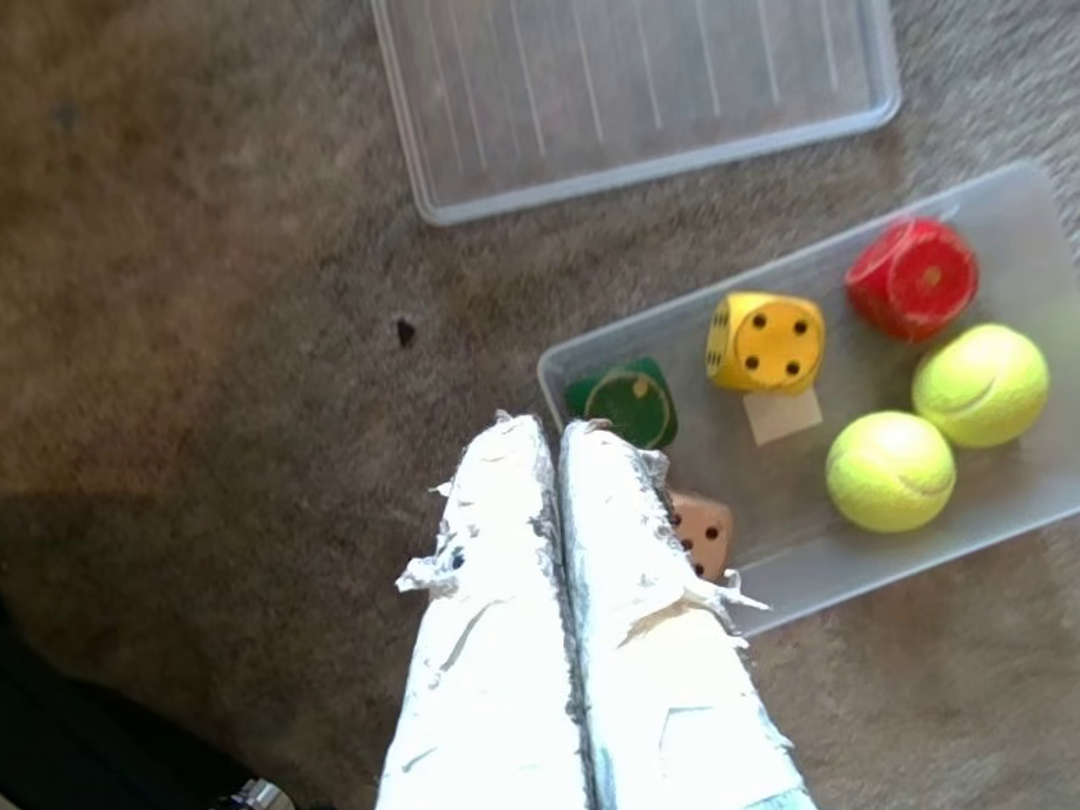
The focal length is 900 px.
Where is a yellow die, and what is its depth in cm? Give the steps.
Location: (766, 342)
Opposite edges: (708, 338), (823, 349)
Span in the image = √((823 - 708)² + (349 - 338)²) = 116 px
Real span ≈ 5.9 cm
Distance from the camera = focal length × real span / span in the image = 900 × 5.9 / 116 = 45.8 cm
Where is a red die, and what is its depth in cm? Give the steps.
Location: (914, 280)
Opposite edges: (875, 240), (954, 319)
Span in the image = √((954 - 875)² + (319 - 240)²) = 112 px
Real span ≈ 5.9 cm
Distance from the camera = focal length × real span / span in the image = 900 × 5.9 / 112 = 47.4 cm
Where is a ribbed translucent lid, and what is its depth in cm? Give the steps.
Location: (639, 85)
Opposite edges: (395, 112), (897, 112)
Span in the image = 897 - 395 = 502 px
Real span ≈ 28.1 cm
Distance from the camera = focal length × real span / span in the image = 900 × 28.1 / 502 = 50.4 cm
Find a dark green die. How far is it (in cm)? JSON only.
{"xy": [626, 399], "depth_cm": 48.0}
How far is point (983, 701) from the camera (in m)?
0.560
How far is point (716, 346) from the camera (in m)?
0.493
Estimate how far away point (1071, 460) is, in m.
0.480
